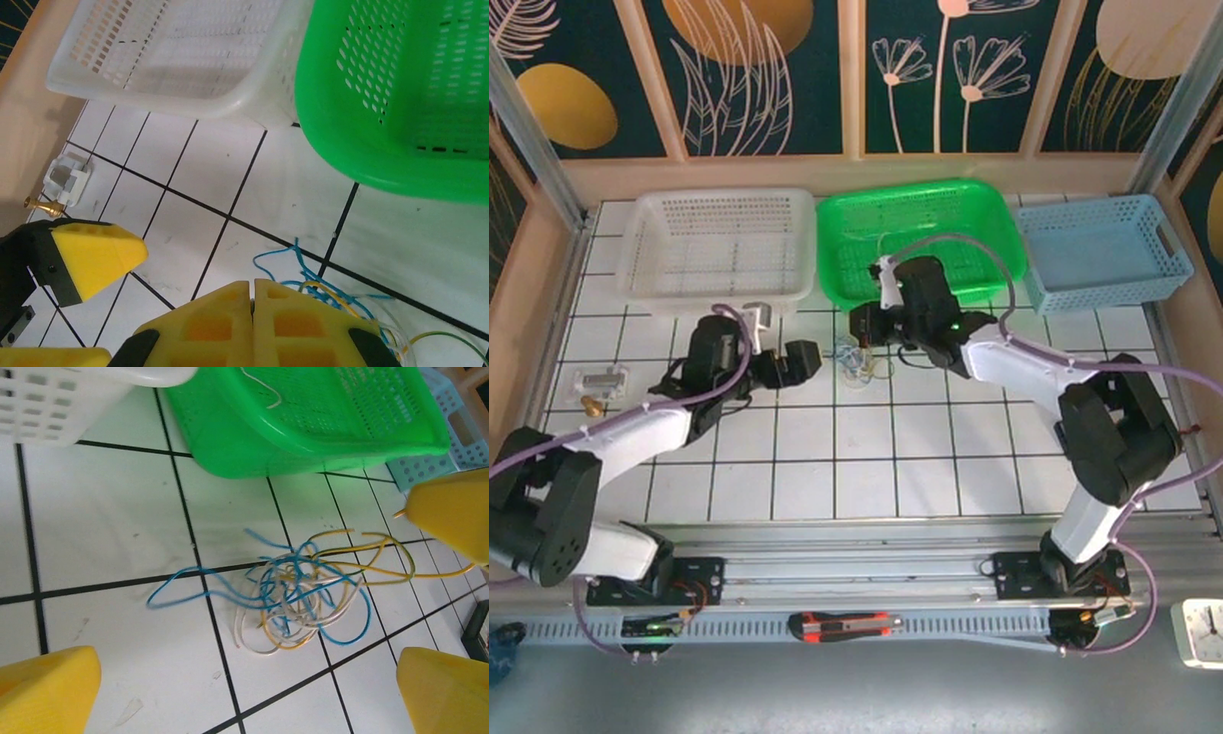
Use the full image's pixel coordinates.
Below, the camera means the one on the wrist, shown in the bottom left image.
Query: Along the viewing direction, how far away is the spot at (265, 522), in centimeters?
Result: 27.5 centimeters
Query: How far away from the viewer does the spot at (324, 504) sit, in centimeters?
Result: 33.9 centimeters
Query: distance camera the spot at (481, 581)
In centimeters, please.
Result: 54.9 centimeters
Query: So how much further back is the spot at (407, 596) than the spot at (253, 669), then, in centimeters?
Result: 16.1 centimeters
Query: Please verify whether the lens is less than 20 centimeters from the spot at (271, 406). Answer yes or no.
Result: no
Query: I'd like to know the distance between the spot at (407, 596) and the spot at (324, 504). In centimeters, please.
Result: 16.3 centimeters
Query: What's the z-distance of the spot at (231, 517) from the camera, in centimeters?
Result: 25.4 centimeters
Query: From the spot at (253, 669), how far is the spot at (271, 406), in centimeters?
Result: 27.4 centimeters
